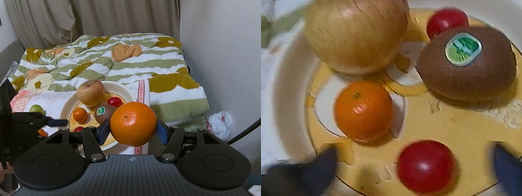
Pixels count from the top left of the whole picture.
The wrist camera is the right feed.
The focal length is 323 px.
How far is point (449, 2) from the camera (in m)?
0.262
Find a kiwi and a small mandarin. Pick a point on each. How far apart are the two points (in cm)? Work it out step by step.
Kiwi: at (467, 65), depth ≈ 18.7 cm
Small mandarin: at (362, 111), depth ≈ 18.4 cm
Offset in the image plane ≈ 6.6 cm
Depth offset = 18.7 - 18.4 = 0.3 cm
Straight-line distance = sqrt(offset in the image plane^2 + depth offset^2) = sqrt(6.6^2 + 0.3^2) = 6.6 cm
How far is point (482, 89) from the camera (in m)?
0.192
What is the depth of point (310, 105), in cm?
21.9
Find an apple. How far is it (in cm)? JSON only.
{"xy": [356, 26], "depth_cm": 18.9}
